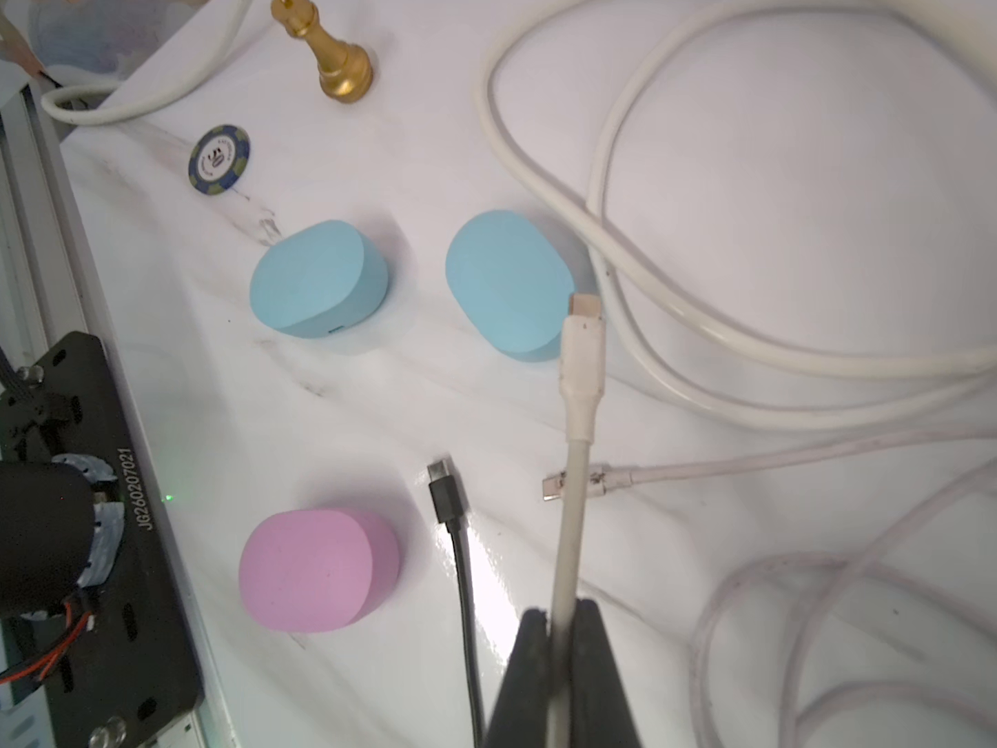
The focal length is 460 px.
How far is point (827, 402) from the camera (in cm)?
15.6
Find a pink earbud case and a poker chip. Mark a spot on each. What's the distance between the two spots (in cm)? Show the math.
Pink earbud case: pixel (319, 568), depth: about 16.8 cm
Poker chip: pixel (218, 160), depth: about 25.9 cm
Difference in the image plane: about 20.4 cm
Depth difference = 25.9 - 16.8 = 9.1 cm
Total distance = sqrt(difference in the image plane^2 + depth difference^2) = sqrt(20.4^2 + 9.1^2) = 22.3 cm
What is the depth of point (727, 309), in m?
0.17
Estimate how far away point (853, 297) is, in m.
0.16
